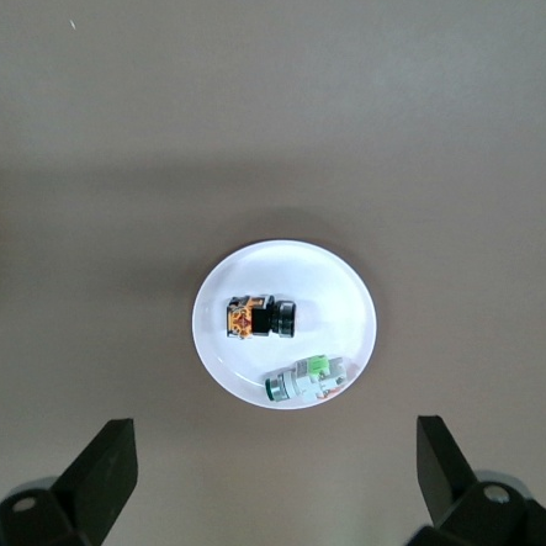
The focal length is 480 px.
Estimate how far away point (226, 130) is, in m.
0.443
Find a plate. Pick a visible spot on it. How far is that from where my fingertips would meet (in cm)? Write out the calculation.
Where the fingertips would meet: at (275, 425), depth ~ 16.4 cm
Plate: at (297, 271), depth ~ 47.5 cm
Forward = object depth - fingertip depth = 47.5 - 16.4 = 31.1 cm
Right of the fingertips ~ 0.1 cm
Down from the fingertips ~ -4.0 cm
Distance = sqrt(forward**2 + right**2 + down**2) = sqrt(31.1**2 + 0.1**2 + (-4.0)**2) = 31.4 cm
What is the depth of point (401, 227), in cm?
46.7
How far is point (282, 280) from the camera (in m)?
0.478
